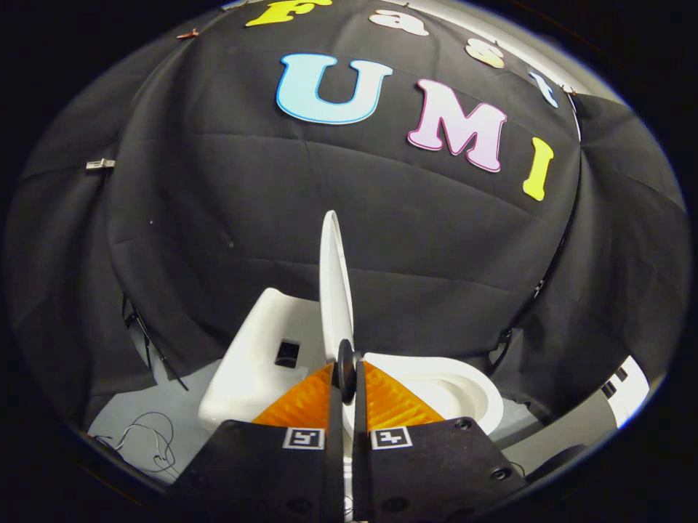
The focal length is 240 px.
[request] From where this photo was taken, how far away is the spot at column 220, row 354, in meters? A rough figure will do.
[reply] Maybe 0.81 meters.
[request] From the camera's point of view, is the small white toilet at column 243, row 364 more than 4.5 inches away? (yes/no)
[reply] Yes
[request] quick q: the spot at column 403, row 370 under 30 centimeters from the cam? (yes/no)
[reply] No
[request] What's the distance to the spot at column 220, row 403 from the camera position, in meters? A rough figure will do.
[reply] 0.21 meters or so.
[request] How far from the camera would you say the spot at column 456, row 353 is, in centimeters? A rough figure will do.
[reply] Roughly 102 centimeters.
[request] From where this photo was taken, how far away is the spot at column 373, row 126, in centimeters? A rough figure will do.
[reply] It's 57 centimeters away.
